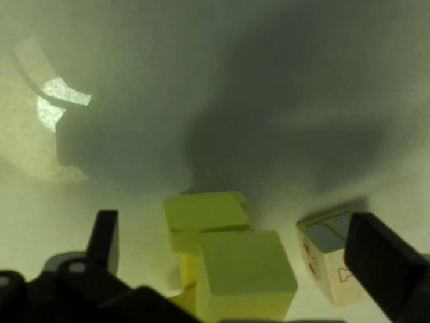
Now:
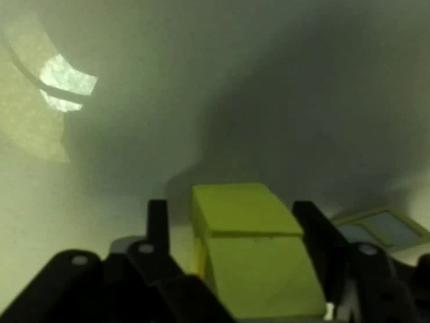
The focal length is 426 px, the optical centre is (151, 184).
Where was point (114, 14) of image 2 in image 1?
[107, 54]
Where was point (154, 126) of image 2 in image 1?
[144, 145]
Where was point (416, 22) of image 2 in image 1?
[359, 52]
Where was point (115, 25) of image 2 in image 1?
[108, 63]
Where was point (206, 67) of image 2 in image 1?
[186, 94]
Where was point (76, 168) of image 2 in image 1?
[79, 183]
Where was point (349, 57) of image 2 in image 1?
[306, 82]
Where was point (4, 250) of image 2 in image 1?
[18, 257]
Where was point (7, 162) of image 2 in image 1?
[20, 180]
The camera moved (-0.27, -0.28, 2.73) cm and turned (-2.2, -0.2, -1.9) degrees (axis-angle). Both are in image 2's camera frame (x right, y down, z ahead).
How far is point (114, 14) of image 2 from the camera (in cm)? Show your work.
Same point in image 1: (107, 54)
Lens distortion: small
Without the rotation = (107, 54) rotated by (2.2, 0.2, 1.9) degrees = (113, 35)
Parallax in y = 35 - 14 = 21 px
Pixels from centre = 35 - 184 = -149 px
Depth = (focal length * move down - pixels from centre * move ahead) / parallax = (426 * (-0.28) - (-149) * 2.73) / 21 = (-119.28 - (-406.77)) / 21 = 287.49 / 21 = 13.7 cm
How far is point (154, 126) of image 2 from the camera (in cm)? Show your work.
Same point in image 1: (144, 145)
Lens distortion: small
Without the rotation = (144, 145) rotated by (2.2, 0.2, 1.9) degrees = (147, 128)
Parallax in x = 147 - 154 = -7 px, too small to triangulate
Estimated depth ≈ 15.9 cm
